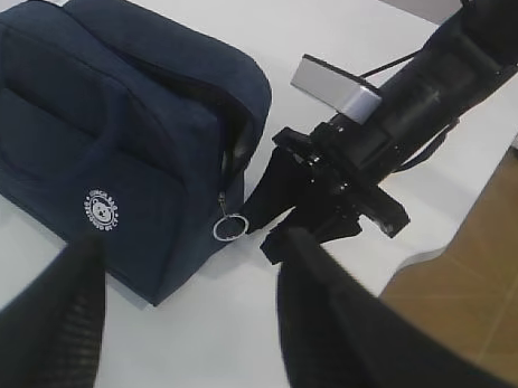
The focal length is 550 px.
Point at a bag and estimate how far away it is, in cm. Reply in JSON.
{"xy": [104, 121], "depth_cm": 38.7}
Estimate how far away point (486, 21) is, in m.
0.37
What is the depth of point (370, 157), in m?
0.40
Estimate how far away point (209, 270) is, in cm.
47.8
